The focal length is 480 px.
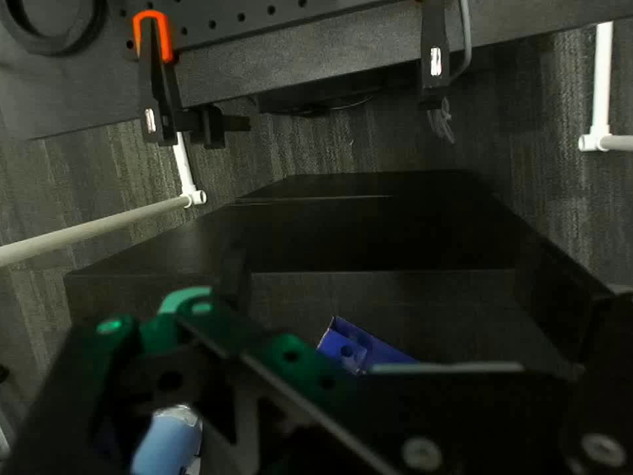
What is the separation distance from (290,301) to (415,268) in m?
0.131

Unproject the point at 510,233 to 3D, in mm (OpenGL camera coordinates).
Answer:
(233, 4, -586)

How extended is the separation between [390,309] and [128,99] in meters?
0.352

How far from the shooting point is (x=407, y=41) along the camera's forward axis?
0.440 meters

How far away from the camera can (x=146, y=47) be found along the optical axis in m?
0.465

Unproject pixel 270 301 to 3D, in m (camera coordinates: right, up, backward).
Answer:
(-0.048, -0.067, -0.501)

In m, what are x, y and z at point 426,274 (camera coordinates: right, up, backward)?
(0.107, -0.036, -0.474)

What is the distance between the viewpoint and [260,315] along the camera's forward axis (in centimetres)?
50.6

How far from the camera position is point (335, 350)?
450 millimetres

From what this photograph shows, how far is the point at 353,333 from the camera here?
481mm

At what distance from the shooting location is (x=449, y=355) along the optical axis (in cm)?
48.4

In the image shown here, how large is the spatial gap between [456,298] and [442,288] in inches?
0.66

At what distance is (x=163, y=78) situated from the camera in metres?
0.479

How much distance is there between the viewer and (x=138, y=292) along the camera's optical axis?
523 millimetres

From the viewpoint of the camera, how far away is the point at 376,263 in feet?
1.674
